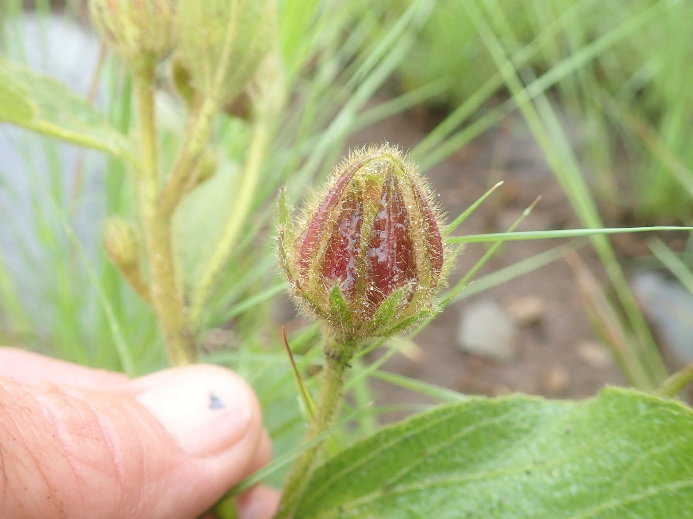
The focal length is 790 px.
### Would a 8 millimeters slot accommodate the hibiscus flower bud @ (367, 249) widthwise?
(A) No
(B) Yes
A

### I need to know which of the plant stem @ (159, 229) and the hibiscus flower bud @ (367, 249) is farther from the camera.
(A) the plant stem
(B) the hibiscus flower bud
A

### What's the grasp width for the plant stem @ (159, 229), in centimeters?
0.4 centimeters.

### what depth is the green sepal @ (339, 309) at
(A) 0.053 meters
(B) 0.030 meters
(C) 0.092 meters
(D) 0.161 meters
C

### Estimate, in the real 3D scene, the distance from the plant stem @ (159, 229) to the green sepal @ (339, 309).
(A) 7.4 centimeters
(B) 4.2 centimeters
B

